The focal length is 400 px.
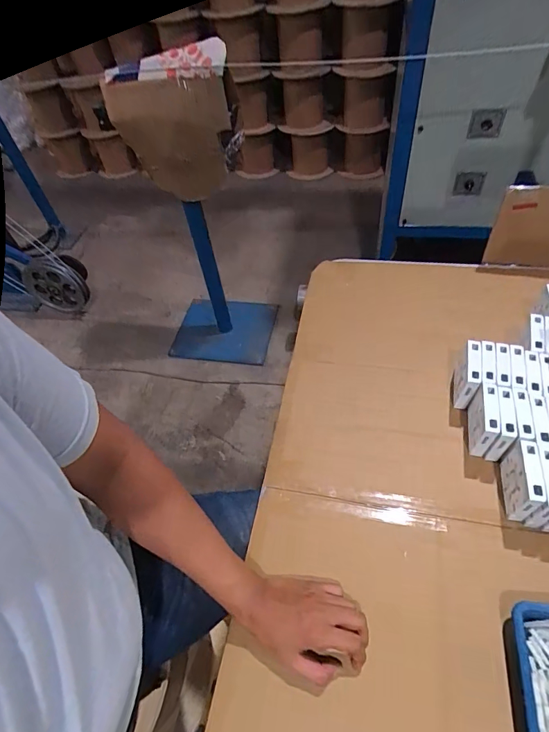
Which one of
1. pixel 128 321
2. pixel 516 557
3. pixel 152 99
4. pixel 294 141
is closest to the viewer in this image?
pixel 516 557

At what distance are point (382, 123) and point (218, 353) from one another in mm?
1609

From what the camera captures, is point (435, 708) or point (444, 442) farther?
point (444, 442)

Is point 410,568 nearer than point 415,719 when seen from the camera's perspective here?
No

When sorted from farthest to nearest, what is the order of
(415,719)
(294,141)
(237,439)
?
1. (294,141)
2. (237,439)
3. (415,719)

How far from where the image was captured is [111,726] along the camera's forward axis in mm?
354

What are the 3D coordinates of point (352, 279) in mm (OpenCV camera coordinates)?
(179, -200, 912)

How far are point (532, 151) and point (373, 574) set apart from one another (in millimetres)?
1423

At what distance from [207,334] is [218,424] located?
458mm

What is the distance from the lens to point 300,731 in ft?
1.501

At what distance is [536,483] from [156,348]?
1.598 metres

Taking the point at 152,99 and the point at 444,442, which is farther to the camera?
the point at 152,99

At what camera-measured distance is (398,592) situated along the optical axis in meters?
0.540

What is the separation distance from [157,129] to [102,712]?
1.200 m

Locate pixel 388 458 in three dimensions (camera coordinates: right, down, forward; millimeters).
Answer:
(191, 155, 667)

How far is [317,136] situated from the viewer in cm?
242.9

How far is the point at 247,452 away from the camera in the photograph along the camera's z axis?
145.3 centimetres

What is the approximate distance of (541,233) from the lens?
2.773 feet

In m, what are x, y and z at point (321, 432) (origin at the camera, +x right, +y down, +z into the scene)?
(0.082, 0.117, 0.701)

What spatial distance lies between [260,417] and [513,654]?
1.149 m

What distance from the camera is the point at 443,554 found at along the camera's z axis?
55.9 cm

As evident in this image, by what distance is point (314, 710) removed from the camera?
46.9 centimetres

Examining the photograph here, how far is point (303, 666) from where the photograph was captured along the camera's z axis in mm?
472
